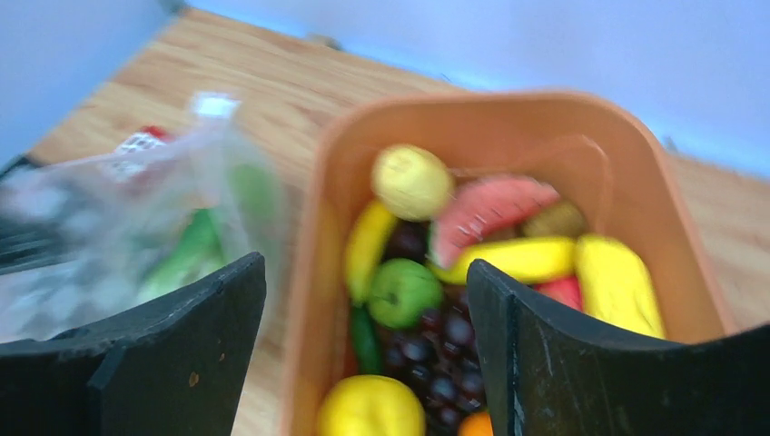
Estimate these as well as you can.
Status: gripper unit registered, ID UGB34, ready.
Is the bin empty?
No, it holds a mix of toy fruit and vegetables.
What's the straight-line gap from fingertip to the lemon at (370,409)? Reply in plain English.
The distance from the fingertips to the lemon at (370,409) is 17.0 centimetres.
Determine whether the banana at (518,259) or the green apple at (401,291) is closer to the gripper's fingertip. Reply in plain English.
When the banana at (518,259) and the green apple at (401,291) are compared by distance to the fingertips, the closer is the green apple.
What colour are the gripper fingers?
Black
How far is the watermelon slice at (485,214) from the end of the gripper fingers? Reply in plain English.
Distance from the claw tips to the watermelon slice at (485,214) is estimated at 26.5 centimetres.
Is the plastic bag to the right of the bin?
The plastic bag is actually to the left of the bin.
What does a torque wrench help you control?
How tightly a bolt is turned
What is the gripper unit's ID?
The gripper unit's ID is UGB34.
